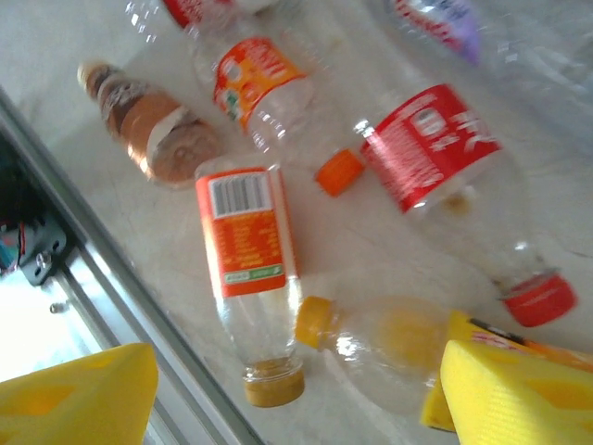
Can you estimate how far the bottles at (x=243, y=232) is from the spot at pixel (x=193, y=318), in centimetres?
Around 11.7 centimetres, point to point.
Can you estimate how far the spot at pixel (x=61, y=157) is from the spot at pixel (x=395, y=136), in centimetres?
Around 34.1 centimetres, point to point.
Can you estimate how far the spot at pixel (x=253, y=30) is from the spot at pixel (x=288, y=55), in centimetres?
Around 4.0 centimetres, point to point.
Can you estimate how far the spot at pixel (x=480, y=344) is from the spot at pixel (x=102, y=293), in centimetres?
Around 33.2 centimetres, point to point.
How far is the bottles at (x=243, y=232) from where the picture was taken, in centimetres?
Its depth is about 21.7 centimetres.
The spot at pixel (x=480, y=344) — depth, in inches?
It's roughly 3.4 inches from the lens.
